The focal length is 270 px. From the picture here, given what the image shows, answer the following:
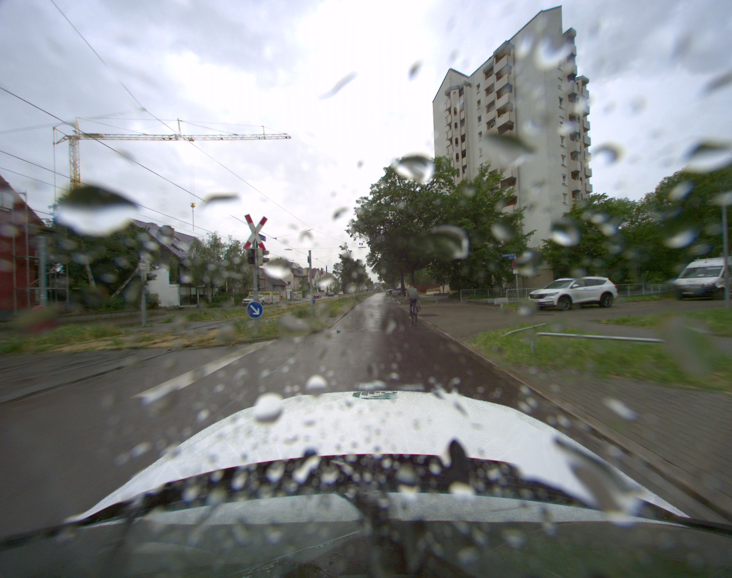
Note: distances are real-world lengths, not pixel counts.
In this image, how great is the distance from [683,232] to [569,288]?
1501cm

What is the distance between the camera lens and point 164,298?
114ft

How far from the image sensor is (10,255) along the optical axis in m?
17.4

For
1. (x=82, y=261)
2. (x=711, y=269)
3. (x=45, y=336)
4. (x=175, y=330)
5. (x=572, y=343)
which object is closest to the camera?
(x=572, y=343)

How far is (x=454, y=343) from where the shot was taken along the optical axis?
7.47 m

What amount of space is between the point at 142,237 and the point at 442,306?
86.3ft

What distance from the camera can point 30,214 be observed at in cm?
1854

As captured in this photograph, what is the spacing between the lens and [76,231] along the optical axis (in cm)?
2107

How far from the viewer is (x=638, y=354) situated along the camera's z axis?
181 inches

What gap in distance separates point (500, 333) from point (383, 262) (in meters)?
35.3

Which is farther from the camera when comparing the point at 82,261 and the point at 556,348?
the point at 82,261

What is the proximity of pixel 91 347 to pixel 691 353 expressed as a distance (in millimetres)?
14653

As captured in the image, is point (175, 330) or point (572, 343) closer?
point (572, 343)

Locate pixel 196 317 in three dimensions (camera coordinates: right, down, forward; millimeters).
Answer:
(-10930, 1860, 17120)

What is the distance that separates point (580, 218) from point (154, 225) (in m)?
54.6

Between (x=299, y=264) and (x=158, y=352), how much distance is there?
15.9 feet

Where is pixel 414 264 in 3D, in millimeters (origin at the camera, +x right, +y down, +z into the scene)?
(4704, -2444, 29743)

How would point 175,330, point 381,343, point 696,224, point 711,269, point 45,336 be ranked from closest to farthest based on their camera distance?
1. point 381,343
2. point 45,336
3. point 175,330
4. point 711,269
5. point 696,224

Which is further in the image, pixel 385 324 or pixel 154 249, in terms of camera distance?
pixel 154 249

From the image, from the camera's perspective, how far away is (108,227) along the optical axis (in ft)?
72.5

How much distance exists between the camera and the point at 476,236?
26.5 metres

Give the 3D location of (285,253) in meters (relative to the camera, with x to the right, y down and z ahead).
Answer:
(-3.11, -1.21, 9.93)

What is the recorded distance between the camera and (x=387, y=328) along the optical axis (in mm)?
10468
